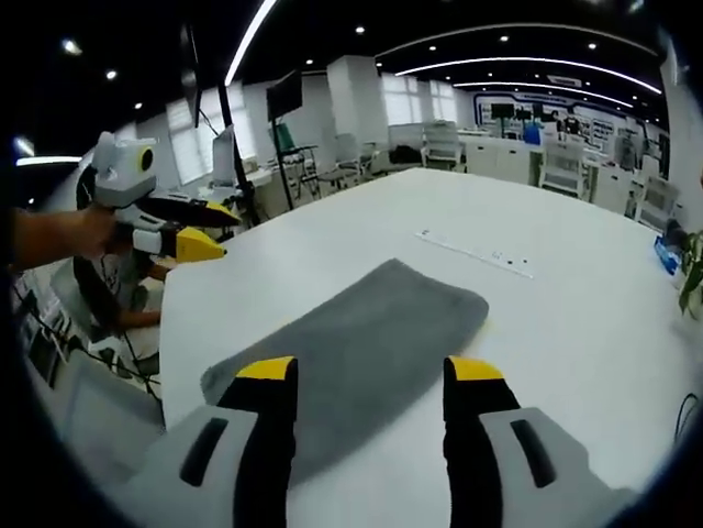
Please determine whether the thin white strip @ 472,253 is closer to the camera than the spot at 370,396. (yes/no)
no
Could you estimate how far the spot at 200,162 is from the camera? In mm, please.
3378 millimetres
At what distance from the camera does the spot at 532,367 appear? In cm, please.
19.4 centimetres
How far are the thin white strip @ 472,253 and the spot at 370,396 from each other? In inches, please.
12.5 inches
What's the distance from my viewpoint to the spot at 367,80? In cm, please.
360.9 centimetres
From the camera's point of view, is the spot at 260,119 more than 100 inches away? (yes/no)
yes
